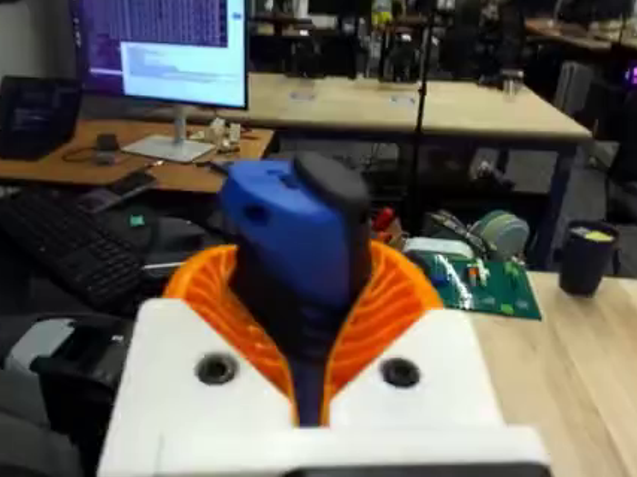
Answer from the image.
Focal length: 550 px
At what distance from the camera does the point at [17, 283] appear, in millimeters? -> 881
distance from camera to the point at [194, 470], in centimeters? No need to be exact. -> 7
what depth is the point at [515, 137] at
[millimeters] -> 1744
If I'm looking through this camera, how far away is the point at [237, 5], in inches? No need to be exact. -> 52
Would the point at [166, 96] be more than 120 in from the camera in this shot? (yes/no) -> no
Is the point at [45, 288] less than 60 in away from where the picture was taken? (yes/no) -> yes
